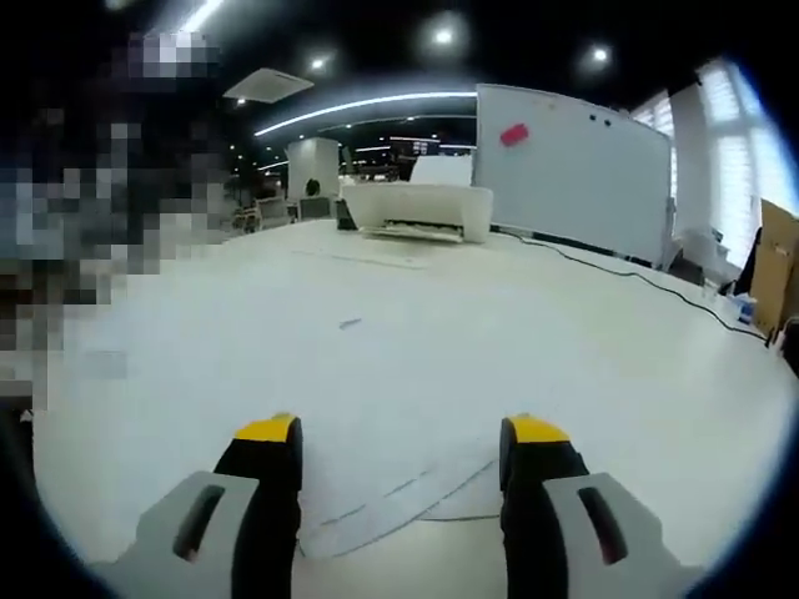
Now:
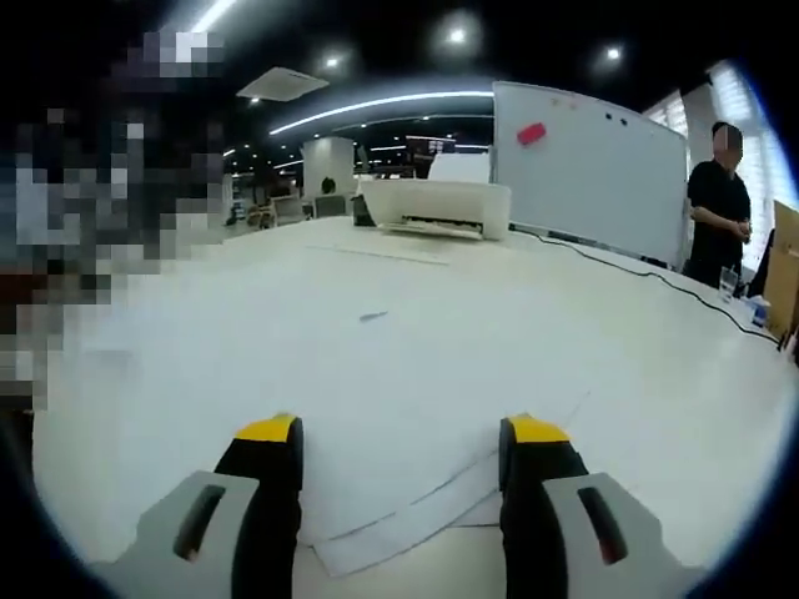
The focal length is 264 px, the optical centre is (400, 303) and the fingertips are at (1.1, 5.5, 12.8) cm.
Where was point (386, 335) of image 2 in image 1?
[373, 338]
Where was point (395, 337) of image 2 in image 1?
[377, 341]
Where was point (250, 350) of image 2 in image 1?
[241, 354]
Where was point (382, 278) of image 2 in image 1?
[364, 284]
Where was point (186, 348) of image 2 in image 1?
[181, 352]
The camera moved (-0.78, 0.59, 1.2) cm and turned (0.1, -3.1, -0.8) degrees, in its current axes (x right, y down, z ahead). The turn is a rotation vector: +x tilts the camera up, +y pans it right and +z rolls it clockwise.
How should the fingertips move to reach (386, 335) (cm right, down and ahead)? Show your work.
Match in image 1: (373, 338)
Lens distortion: small
With the camera's turn undone = (373, 338) rotated by (-0.1, 3.1, 0.8) degrees = (387, 338)
Parallax in y = 338 − 335 = 3 px, too small to triangulate
Depth by eye ≈ 20.6 cm
Right of the camera = (x − centre x) × depth / focal length = (386 − 400) × 20.6 / 264 = -1.1 cm
Down from the camera = (y − centre y) × depth / focal length = (335 − 303) × 20.6 / 264 = 2.5 cm
From the fingertips = (right, down, depth) − fingertips = (-1.1, 2.5, 20.6) − (1.1, 5.5, 12.8) = (-2.2, -3.0, 7.8) cm
Is that point where the fingertips would close? no
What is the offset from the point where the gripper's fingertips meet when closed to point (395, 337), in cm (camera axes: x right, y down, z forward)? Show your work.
Match in image 1: (377, 341)
Lens distortion: small
With the camera's turn undone = (377, 341) rotated by (-0.1, 3.1, 0.8) degrees = (391, 341)
Parallax in x = 391 − 395 = -4 px, too small to triangulate
Depth by eye ≈ 20.3 cm
Right of the camera = (x − centre x) × depth / focal length = (395 − 400) × 20.3 / 264 = -0.4 cm
Down from the camera = (y − centre y) × depth / focal length = (337 − 303) × 20.3 / 264 = 2.6 cm
From the fingertips = (right, down, depth) − fingertips = (-0.4, 2.6, 20.3) − (1.1, 5.5, 12.8) = (-1.5, -2.9, 7.5) cm
Is that point where the fingertips would close? no
